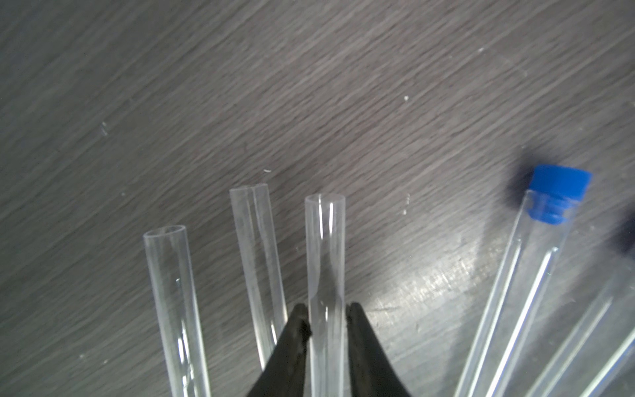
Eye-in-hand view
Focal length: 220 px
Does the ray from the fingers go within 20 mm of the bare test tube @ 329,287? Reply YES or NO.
YES
